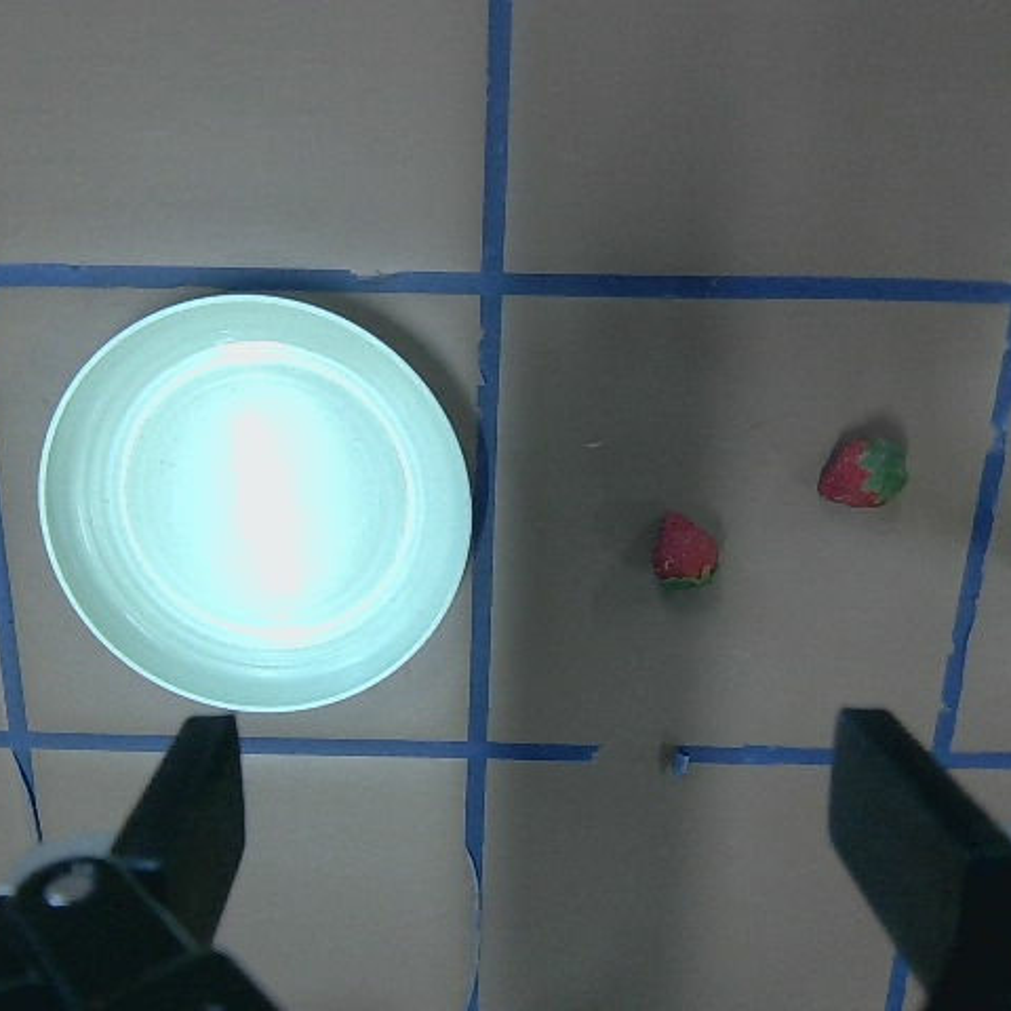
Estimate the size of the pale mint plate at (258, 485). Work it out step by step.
True span ≈ 19.6 cm
Opposite edges: (100, 350), (407, 656)
Span in pixels = √((407 − 100)² + (656 − 350)²) = 433 px
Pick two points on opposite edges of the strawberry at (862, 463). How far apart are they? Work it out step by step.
True span ≈ 3.0 cm
Opposite edges: (862, 439), (862, 506)
Span in pixels = 506 − 439 = 67 px
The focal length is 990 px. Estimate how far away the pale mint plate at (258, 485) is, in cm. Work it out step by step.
Distance from the camera = focal length × true span / span in pixels = 990 × 19.6 / 433 = 44.8 cm
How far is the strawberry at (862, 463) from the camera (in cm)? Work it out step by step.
Distance from the camera = focal length × true span / span in pixels = 990 × 3.0 / 67 = 44.3 cm
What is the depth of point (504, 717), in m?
0.50
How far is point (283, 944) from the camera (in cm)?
54.6
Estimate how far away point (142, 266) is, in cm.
44.1
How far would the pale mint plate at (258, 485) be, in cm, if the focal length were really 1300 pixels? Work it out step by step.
Distance from the camera = focal length × true span / span in pixels = 1300 × 19.6 / 433 = 58.8 cm
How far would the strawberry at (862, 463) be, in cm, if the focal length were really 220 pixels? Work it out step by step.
Distance from the camera = focal length × true span / span in pixels = 220 × 3.0 / 67 = 9.9 cm
